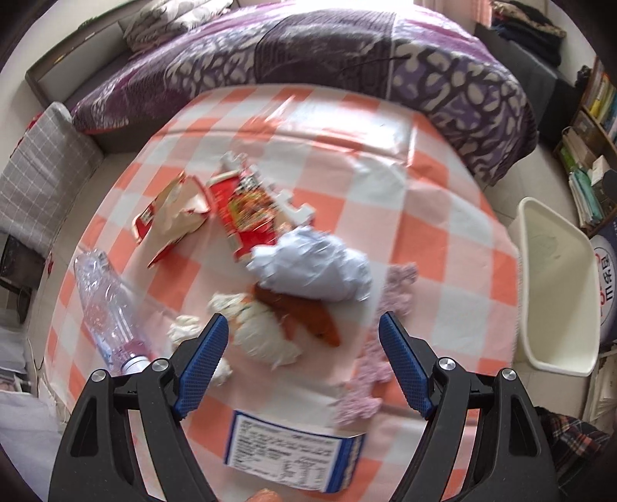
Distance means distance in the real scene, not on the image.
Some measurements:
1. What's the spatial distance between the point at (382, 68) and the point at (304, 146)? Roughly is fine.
Around 0.23 metres, point to point.
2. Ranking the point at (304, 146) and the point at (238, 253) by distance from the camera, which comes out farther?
The point at (304, 146), it's more distant.
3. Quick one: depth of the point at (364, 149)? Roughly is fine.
Estimated at 0.25 metres.
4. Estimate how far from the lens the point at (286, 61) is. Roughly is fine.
It's about 0.33 metres away.
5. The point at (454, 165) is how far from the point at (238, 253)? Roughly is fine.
0.29 metres or so.
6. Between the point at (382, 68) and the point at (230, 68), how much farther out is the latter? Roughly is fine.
Estimated 0.08 metres.
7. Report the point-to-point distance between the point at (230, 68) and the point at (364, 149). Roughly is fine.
It's about 0.38 metres.
